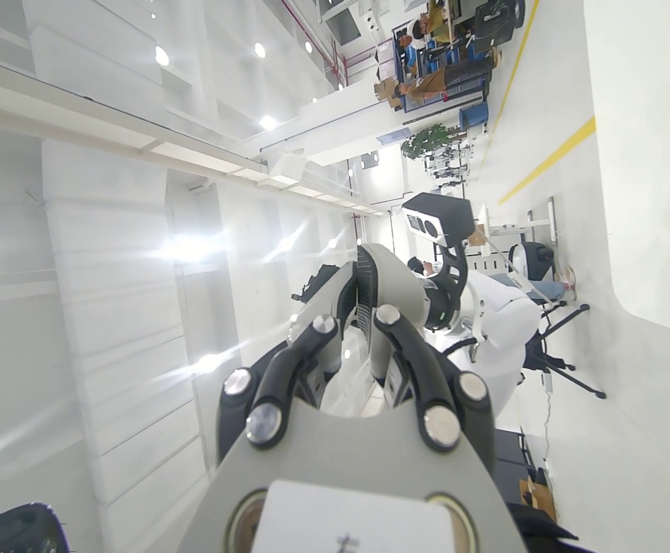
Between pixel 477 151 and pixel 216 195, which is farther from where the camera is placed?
pixel 477 151

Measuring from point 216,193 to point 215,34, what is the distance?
117.30 inches

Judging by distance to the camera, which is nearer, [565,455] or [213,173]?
[565,455]

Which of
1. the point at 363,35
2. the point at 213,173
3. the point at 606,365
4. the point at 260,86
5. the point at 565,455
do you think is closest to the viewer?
the point at 606,365

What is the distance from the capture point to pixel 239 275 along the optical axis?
15.542 feet

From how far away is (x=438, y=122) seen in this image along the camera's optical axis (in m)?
4.891

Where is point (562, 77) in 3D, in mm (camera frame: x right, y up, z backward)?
(1708, 1486, -1915)

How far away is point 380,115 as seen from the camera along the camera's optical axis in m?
4.752

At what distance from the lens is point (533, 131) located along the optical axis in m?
2.584

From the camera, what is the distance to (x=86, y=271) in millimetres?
3125

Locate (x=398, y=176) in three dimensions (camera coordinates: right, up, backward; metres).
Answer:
(1.368, 2.625, -7.418)

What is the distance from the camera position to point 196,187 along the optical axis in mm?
4434

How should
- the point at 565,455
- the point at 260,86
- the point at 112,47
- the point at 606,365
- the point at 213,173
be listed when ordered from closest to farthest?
the point at 606,365 → the point at 565,455 → the point at 112,47 → the point at 213,173 → the point at 260,86

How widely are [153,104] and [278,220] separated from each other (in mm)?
2829

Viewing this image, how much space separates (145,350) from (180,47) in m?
5.006

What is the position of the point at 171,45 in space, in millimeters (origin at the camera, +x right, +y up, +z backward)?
(-3060, 3563, -3890)

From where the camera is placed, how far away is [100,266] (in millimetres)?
3236

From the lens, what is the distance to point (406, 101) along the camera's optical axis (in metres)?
4.462

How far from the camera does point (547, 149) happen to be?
230.2 centimetres

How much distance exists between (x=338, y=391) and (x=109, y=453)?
431.4 cm

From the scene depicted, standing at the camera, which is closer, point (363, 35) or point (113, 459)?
point (113, 459)

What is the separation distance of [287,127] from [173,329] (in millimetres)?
4872

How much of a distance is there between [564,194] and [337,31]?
282.79 inches
